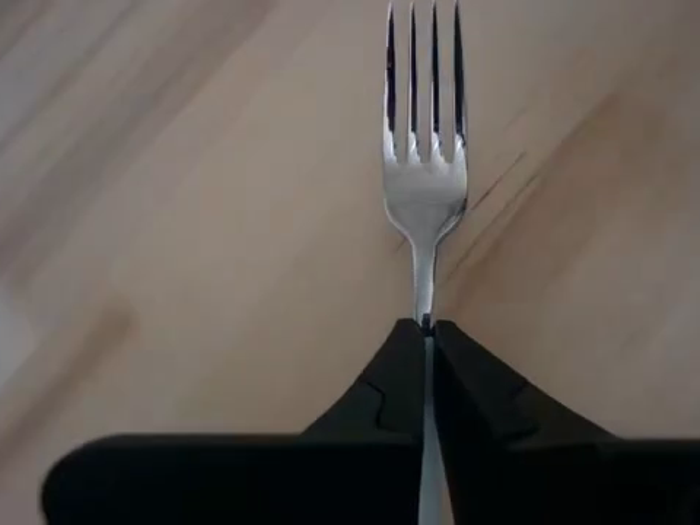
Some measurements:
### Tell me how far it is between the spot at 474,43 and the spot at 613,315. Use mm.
93 mm

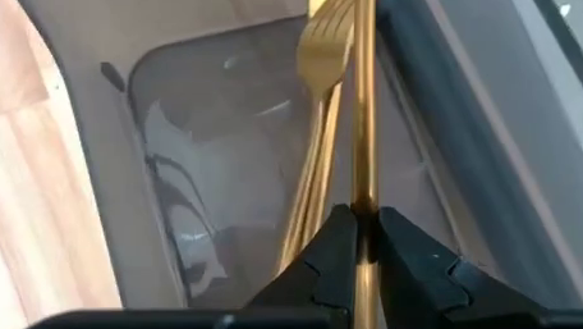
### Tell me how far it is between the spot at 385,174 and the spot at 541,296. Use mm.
86 mm

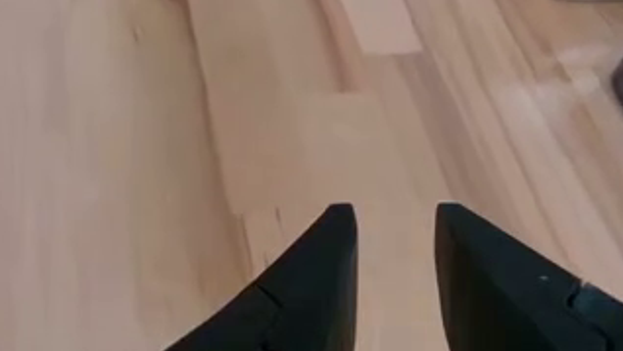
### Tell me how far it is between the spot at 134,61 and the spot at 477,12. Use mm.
223 mm

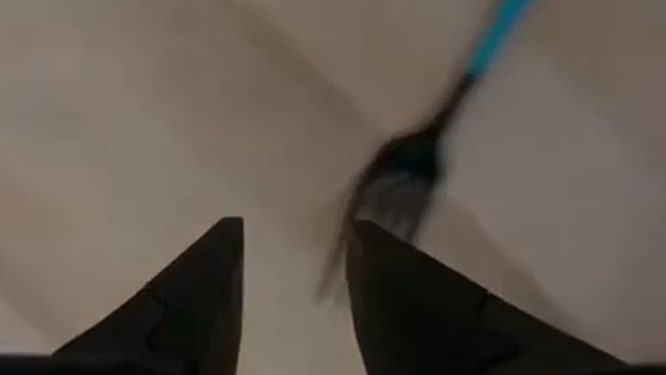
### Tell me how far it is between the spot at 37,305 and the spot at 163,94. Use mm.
95 mm

